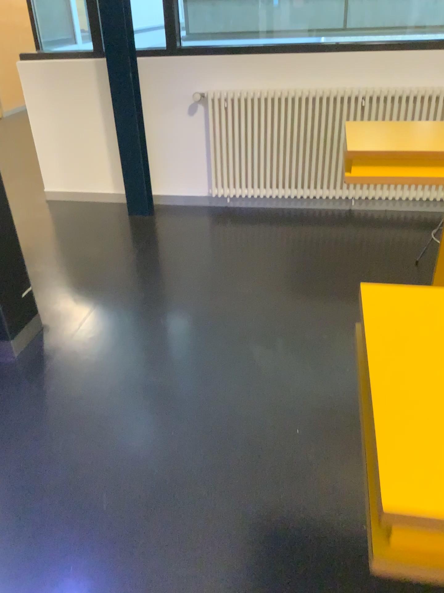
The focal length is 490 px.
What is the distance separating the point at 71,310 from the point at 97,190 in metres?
1.73

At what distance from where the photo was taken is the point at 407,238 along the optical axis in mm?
3207

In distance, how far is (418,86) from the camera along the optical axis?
319 cm

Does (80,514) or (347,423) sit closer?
(80,514)

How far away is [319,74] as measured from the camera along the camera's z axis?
3.29 m

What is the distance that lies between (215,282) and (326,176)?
1.35m

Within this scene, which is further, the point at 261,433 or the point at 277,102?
the point at 277,102

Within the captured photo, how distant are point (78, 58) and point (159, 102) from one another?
657 millimetres

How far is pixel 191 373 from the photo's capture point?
214cm

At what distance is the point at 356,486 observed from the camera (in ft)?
5.30

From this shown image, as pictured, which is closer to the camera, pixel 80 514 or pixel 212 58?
pixel 80 514

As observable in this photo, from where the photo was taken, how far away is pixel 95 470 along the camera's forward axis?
171 centimetres

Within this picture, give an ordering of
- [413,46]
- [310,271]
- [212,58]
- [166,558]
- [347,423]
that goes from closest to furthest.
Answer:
[166,558] < [347,423] < [310,271] < [413,46] < [212,58]

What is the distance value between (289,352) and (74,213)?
7.79ft

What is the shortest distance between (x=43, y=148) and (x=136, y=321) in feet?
7.14

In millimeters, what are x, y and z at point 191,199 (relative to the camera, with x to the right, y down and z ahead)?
(-230, -716, 3902)

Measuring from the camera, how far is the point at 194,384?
6.82ft

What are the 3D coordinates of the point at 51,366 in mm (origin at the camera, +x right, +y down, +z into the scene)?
(-767, 342, 2227)

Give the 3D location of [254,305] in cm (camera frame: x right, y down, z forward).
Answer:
(17, 8, 259)

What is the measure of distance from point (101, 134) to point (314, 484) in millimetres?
3074

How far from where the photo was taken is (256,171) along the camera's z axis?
3.63 m

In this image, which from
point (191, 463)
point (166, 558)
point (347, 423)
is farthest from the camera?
point (347, 423)

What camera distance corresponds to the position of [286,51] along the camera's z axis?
3293mm
